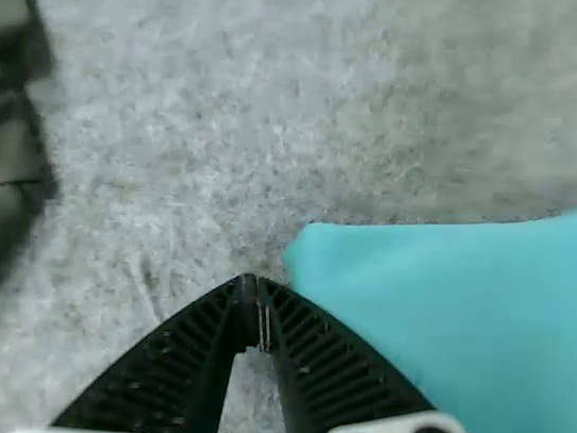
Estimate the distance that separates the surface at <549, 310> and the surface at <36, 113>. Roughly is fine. 147 mm
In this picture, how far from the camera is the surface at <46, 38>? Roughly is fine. 134 mm
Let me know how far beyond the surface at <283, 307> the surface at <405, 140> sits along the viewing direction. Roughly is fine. 25 mm
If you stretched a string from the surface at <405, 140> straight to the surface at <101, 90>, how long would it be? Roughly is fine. 86 mm
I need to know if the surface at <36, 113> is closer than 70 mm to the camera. no
